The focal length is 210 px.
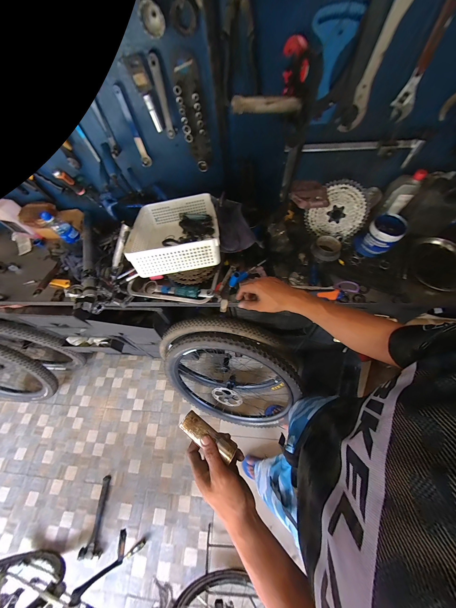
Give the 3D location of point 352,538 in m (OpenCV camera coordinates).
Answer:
(0.119, 0.224, 0.198)

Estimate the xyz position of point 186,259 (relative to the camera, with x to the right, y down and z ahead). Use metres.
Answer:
(-0.110, -0.116, 0.544)

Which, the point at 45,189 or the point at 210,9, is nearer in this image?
the point at 210,9

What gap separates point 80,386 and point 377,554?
5.964ft

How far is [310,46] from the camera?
47.4 cm

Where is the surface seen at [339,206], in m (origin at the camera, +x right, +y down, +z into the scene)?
(0.378, -0.329, 0.699)

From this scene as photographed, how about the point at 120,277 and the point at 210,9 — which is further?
the point at 120,277

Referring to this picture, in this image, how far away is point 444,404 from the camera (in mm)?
184

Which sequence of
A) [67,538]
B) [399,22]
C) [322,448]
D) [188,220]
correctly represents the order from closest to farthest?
1. [322,448]
2. [399,22]
3. [188,220]
4. [67,538]

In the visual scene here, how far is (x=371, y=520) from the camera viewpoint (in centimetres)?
18.7

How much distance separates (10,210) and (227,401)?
1254 mm

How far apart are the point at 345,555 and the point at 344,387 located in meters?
1.046

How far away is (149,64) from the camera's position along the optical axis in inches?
19.43

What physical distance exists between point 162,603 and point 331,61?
2.111 meters

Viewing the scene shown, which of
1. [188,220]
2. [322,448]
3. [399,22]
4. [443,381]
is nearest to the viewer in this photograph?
[443,381]

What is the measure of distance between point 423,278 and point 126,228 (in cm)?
93.3

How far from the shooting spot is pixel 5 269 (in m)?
0.887

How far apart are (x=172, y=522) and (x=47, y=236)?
1573 millimetres

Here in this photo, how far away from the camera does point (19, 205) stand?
84.3 centimetres

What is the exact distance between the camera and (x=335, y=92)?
1.737 feet

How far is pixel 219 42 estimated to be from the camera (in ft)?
1.494

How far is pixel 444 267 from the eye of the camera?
687 millimetres

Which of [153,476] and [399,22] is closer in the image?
[399,22]
